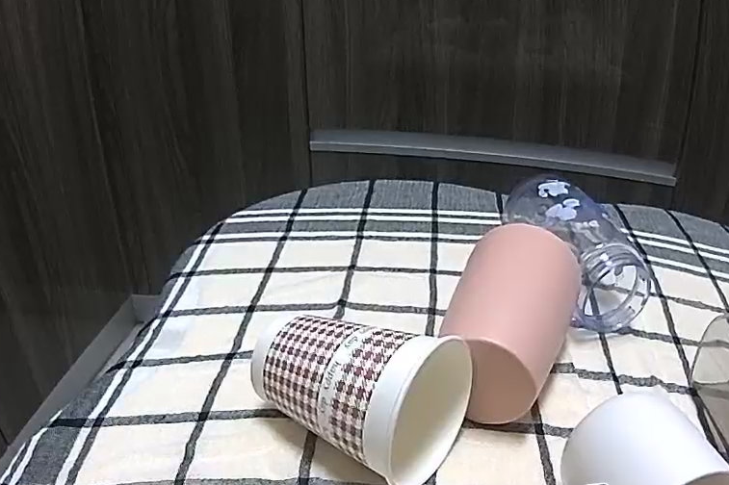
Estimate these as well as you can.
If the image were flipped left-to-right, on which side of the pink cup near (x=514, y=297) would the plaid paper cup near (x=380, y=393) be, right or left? right
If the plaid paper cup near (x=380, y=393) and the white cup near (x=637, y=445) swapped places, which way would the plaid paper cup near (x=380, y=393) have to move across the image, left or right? right
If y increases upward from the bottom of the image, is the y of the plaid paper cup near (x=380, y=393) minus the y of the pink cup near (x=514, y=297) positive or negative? negative
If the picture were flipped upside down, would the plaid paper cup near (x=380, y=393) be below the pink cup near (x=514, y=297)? no
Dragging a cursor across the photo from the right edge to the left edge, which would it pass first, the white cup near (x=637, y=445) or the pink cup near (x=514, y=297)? the white cup
